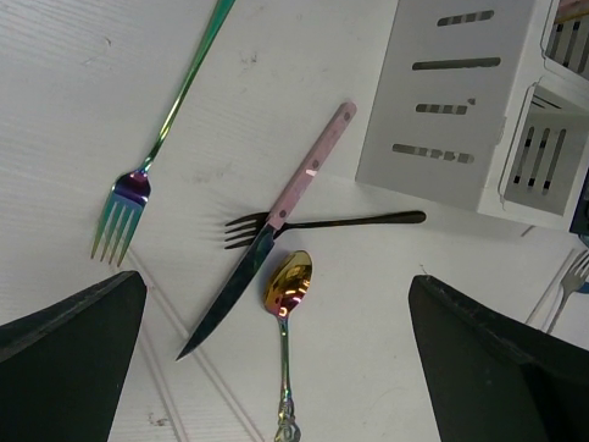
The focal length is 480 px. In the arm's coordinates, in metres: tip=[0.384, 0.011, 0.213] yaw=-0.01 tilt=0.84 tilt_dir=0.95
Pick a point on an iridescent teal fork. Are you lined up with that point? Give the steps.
Iridescent teal fork: pixel (173, 112)
Going straight down, the gripper lands at: (128, 198)
Gap right in the picture: about 0.032 m
Gap up in the picture: about 0.054 m
Picture right, in the arm's axes = (cos(yaw), sin(yaw)) = (cos(-0.01), sin(-0.01)) = (1.000, -0.010)
Picture up, in the arm's axes = (-sin(yaw), cos(yaw)) = (0.010, 1.000)
Move = gap right * picture right + gap up * picture up = 0.032 * (1.000, -0.010) + 0.054 * (0.010, 1.000) = (0.033, 0.054) m
New position = tip + move = (0.384, 0.011) + (0.033, 0.054) = (0.417, 0.065) m
Distance to move = sqrt(0.033^2 + 0.054^2) = 0.063 m
Lined up (within 0.02 m)? 0.063 >= 0.02, so no
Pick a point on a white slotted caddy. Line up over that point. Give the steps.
White slotted caddy: pixel (459, 75)
Going straight down, the gripper lands at: (128, 198)
Gap right in the picture: about 0.200 m
Gap up in the picture: about 0.080 m
Picture right, in the arm's axes = (cos(yaw), sin(yaw)) = (cos(-0.01), sin(-0.01)) = (1.000, -0.010)
Picture up, in the arm's axes = (-sin(yaw), cos(yaw)) = (0.010, 1.000)
Move = gap right * picture right + gap up * picture up = 0.200 * (1.000, -0.010) + 0.080 * (0.010, 1.000) = (0.201, 0.078) m
New position = tip + move = (0.384, 0.011) + (0.201, 0.078) = (0.585, 0.089) m
Distance to move = sqrt(0.201^2 + 0.078^2) = 0.216 m
Lined up before the move (within 0.02 m)? 0.216 >= 0.02, so no
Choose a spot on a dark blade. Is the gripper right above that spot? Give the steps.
Dark blade: pixel (274, 222)
Going straight down, the gripper lands at: (128, 198)
Gap right in the picture: about 0.105 m
Gap up in the picture: about -0.026 m
Picture right, in the arm's axes = (cos(yaw), sin(yaw)) = (cos(-0.01), sin(-0.01)) = (1.000, -0.010)
Picture up, in the arm's axes = (-sin(yaw), cos(yaw)) = (0.010, 1.000)
Move = gap right * picture right + gap up * picture up = 0.105 * (1.000, -0.010) + (-0.026) * (0.010, 1.000) = (0.105, -0.027) m
New position = tip + move = (0.384, 0.011) + (0.105, -0.027) = (0.489, -0.016) m
Distance to move = sqrt(0.105^2 + (-0.027)^2) = 0.108 m
Lined up (within 0.02 m)? 0.108 >= 0.02, so no
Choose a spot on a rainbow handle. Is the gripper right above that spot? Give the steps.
Rainbow handle: pixel (285, 365)
Going straight down, the gripper lands at: (128, 198)
Gap right in the picture: about 0.121 m
Gap up in the picture: about -0.155 m
Picture right, in the arm's axes = (cos(yaw), sin(yaw)) = (cos(-0.01), sin(-0.01)) = (1.000, -0.010)
Picture up, in the arm's axes = (-sin(yaw), cos(yaw)) = (0.010, 1.000)
Move = gap right * picture right + gap up * picture up = 0.121 * (1.000, -0.010) + (-0.155) * (0.010, 1.000) = (0.119, -0.156) m
New position = tip + move = (0.384, 0.011) + (0.119, -0.156) = (0.503, -0.145) m
Distance to move = sqrt(0.119^2 + (-0.156)^2) = 0.196 m
Lined up (within 0.02 m)? 0.196 >= 0.02, so no
